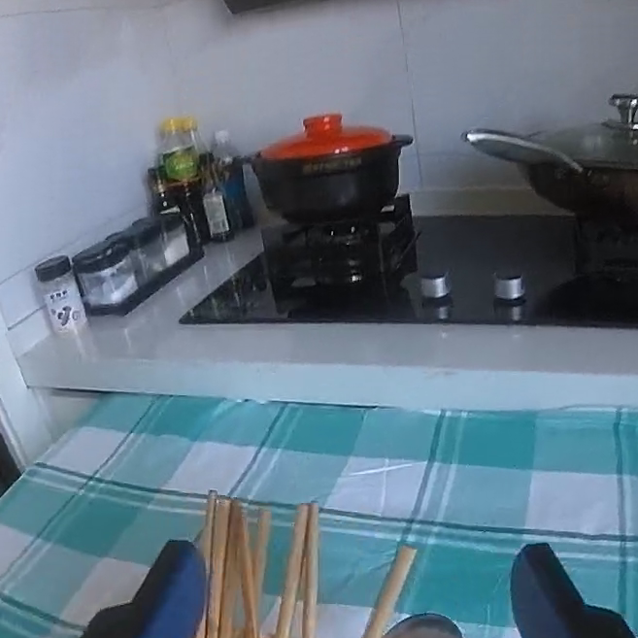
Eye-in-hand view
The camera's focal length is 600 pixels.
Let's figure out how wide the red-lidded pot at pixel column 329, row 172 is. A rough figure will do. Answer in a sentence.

The real width of the red-lidded pot at pixel column 329, row 172 is roughly 0.20 metres.

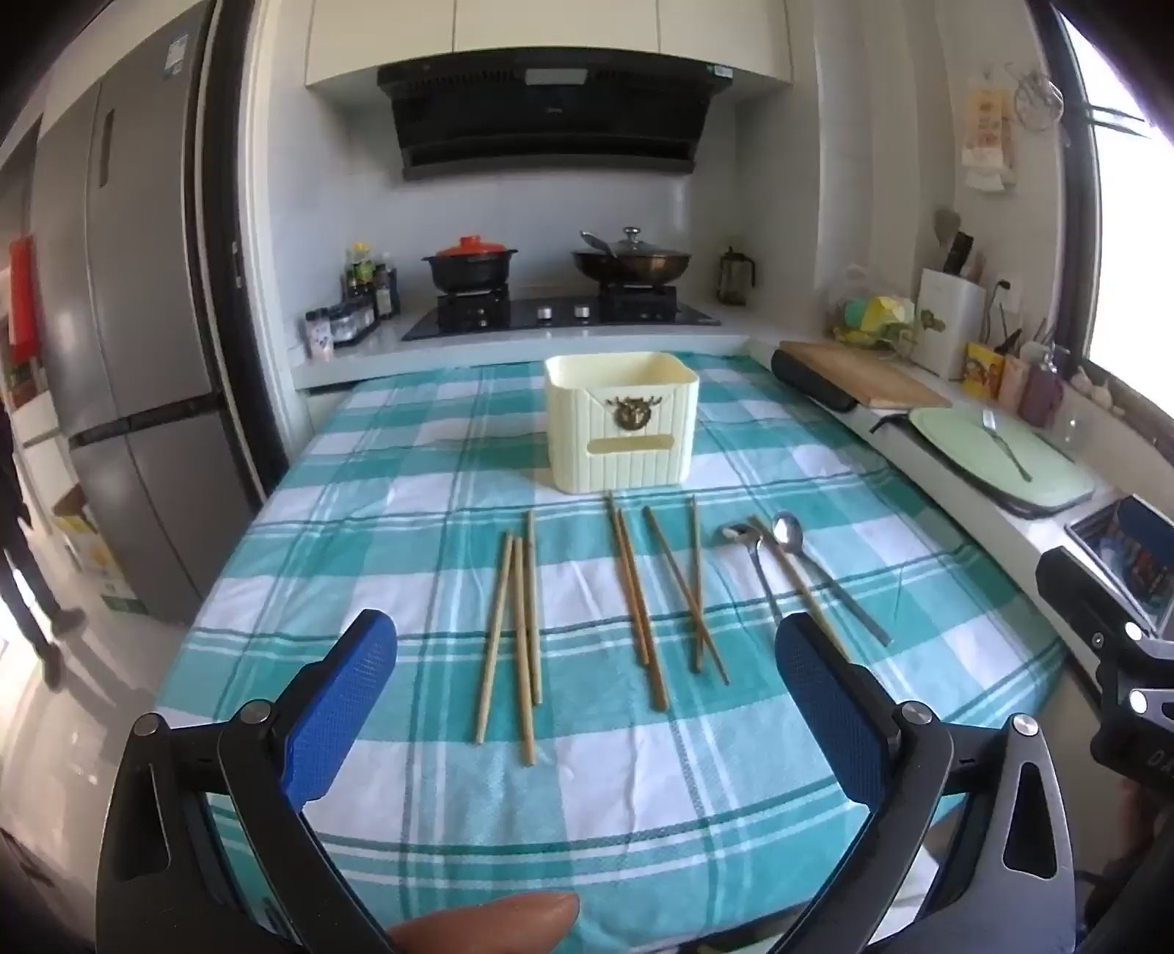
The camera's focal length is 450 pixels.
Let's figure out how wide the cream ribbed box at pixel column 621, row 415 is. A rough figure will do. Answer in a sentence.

The real width of the cream ribbed box at pixel column 621, row 415 is roughly 0.16 metres.

